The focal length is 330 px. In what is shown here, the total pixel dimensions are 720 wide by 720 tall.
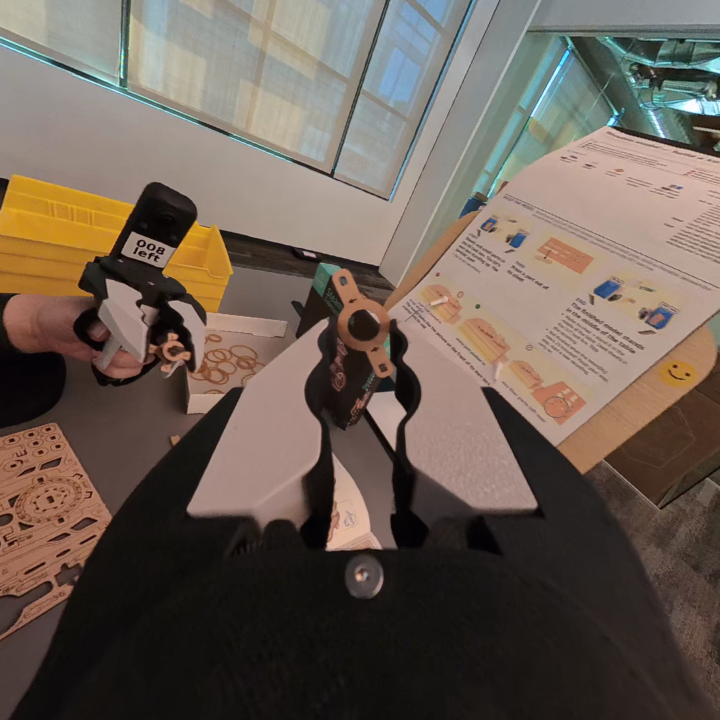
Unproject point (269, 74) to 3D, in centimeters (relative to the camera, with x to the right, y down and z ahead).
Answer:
(-65.4, -207.2, 230.8)

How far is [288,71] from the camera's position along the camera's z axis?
2345 mm

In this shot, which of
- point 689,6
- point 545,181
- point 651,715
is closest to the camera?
point 651,715

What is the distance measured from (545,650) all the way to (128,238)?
39.3 cm

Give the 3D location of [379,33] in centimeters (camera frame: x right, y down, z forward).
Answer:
(16.0, -256.1, 246.2)

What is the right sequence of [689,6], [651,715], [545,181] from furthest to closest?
[689,6]
[545,181]
[651,715]

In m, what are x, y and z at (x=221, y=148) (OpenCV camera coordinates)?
(-1.024, -1.575, 2.396)

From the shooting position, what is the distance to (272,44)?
2.214 metres

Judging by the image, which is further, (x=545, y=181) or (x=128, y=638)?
(x=545, y=181)

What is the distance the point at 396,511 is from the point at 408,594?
0.390 metres

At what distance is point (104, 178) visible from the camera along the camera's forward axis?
7.223 feet

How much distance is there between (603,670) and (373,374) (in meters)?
0.383

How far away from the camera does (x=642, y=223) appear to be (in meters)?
0.333

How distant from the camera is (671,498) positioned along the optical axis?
2060 mm

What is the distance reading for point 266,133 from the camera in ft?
8.285

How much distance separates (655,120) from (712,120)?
683mm

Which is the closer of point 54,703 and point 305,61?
point 54,703

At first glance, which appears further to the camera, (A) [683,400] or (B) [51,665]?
(A) [683,400]

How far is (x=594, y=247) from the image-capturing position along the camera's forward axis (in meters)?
0.351

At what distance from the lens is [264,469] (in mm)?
73

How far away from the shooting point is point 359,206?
323.7 cm

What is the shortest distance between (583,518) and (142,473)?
38.2 centimetres

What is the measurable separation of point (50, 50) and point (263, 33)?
122.6 cm
